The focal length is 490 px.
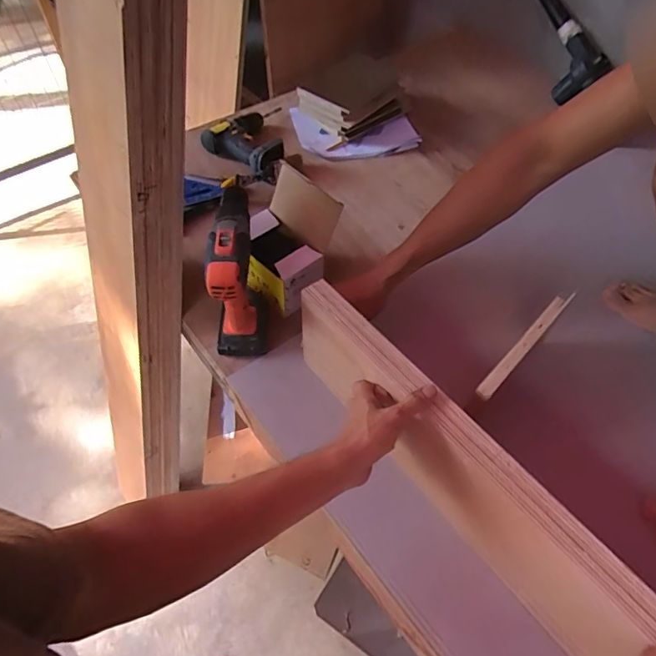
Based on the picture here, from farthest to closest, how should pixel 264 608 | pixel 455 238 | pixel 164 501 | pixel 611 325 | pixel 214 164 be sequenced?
pixel 264 608, pixel 214 164, pixel 611 325, pixel 455 238, pixel 164 501

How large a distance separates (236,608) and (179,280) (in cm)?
97.7

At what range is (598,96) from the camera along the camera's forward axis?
0.56 metres

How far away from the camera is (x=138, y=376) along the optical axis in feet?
3.07

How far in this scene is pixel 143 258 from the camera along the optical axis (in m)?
0.74

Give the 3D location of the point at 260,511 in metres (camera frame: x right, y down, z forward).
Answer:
(-0.061, 0.168, 0.450)

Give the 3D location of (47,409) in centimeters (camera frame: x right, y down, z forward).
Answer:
(-93.5, 27.1, 166.1)

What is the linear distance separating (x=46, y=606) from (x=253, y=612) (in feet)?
3.76

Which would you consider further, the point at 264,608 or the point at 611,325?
the point at 264,608

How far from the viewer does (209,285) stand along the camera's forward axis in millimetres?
632

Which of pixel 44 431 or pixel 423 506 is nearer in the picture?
pixel 423 506

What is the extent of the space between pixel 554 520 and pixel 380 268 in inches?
15.86

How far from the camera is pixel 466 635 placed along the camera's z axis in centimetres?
67.0

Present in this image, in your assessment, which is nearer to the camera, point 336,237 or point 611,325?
point 611,325

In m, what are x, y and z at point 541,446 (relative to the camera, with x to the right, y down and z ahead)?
(0.324, 0.179, 0.734)

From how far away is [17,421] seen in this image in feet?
5.46

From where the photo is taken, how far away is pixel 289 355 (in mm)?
816

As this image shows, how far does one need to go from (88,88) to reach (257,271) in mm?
477

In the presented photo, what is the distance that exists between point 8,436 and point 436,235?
1.63m

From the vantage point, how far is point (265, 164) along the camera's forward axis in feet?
3.37

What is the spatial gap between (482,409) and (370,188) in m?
0.54

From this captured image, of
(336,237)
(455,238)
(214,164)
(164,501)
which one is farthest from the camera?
(214,164)

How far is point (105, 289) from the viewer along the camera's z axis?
87.0 centimetres
